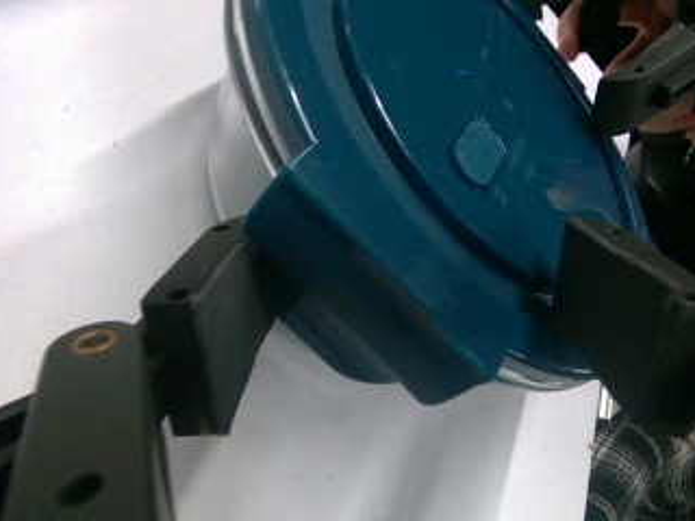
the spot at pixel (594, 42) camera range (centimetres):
20.9
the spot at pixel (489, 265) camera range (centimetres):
9.4
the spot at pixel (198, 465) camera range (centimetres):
11.2
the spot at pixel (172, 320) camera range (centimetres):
7.0
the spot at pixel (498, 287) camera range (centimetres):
9.2
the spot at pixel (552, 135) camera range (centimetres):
13.9
